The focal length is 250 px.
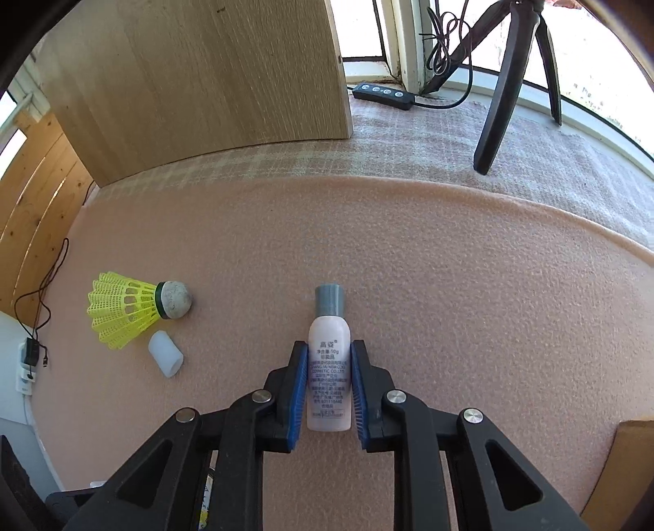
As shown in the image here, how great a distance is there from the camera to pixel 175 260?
7.52 inches

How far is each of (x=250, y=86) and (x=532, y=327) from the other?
28.0cm

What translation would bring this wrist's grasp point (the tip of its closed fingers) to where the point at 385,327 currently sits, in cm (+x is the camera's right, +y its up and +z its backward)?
(3.0, 1.3, -0.3)

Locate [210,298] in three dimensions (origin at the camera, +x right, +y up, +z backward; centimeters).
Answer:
(-8.3, -1.0, -16.6)

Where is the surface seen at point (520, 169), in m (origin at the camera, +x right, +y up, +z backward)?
(0.164, 0.098, -0.152)

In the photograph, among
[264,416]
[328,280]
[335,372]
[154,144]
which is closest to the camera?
[264,416]

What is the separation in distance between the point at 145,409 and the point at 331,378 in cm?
16.1

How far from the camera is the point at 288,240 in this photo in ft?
0.553

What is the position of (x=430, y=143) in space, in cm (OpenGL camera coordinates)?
(8.9, 12.3, -18.1)

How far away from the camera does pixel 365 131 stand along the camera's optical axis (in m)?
0.203

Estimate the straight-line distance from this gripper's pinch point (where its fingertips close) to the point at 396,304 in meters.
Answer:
0.045

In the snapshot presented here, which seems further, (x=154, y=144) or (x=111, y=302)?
(x=154, y=144)

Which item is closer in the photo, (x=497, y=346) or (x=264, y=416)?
(x=264, y=416)

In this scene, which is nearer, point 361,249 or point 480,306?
point 480,306

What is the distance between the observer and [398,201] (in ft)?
0.531

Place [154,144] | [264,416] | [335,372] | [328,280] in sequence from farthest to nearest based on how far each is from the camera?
[154,144], [328,280], [335,372], [264,416]

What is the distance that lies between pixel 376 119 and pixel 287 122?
0.086 m

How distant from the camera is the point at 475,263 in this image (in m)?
0.133

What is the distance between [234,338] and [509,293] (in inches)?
6.73

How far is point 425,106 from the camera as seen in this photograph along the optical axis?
205 mm

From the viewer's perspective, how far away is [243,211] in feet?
0.630

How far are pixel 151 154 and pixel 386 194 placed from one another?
0.887ft

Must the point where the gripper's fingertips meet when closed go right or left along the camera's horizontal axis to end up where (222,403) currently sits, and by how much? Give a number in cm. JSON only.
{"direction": "left", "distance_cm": 6.6}

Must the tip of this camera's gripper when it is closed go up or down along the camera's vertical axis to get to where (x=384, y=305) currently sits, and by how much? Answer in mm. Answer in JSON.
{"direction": "up", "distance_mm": 25}

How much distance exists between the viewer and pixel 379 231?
156mm

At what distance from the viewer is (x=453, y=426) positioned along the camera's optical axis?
6.6cm

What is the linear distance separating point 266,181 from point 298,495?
0.231 meters
